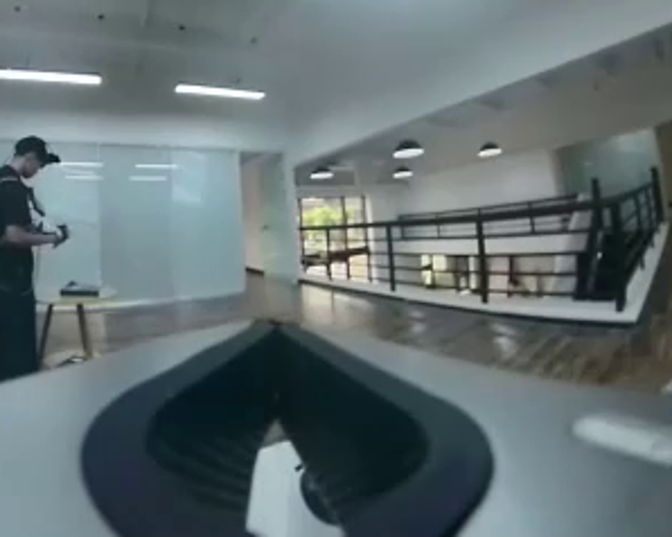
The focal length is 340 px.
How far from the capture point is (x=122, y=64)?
134.39 inches

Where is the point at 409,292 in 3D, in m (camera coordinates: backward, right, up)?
(-4.367, 0.895, -0.302)

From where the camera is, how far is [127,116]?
3771 mm

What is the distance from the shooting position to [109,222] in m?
3.811

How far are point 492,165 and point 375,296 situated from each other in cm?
271.1

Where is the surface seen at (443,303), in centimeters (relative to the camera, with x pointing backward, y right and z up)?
(-374.9, 112.4, -39.0)

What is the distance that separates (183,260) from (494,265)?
3.994 metres

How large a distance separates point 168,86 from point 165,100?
22.9 cm

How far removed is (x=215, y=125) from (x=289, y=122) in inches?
54.79

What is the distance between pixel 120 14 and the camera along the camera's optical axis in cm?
257.9

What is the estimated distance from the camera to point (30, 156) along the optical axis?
1.331 m

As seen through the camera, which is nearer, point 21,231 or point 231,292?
point 21,231

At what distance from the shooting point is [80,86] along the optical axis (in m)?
3.280

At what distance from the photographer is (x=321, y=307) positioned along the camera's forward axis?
4183 millimetres

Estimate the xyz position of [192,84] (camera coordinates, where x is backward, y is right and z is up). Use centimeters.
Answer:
(-334.6, -165.8, 211.2)

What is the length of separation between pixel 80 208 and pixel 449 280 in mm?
4808

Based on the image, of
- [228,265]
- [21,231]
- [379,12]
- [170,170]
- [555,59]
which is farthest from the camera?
[228,265]

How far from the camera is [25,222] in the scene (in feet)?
4.169

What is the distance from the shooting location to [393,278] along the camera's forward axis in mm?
4481

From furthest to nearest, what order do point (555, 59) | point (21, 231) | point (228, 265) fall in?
point (228, 265) > point (555, 59) > point (21, 231)

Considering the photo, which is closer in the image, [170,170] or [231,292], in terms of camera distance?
[170,170]

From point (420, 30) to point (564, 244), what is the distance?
9.009 feet

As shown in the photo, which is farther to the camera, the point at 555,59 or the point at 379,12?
the point at 379,12
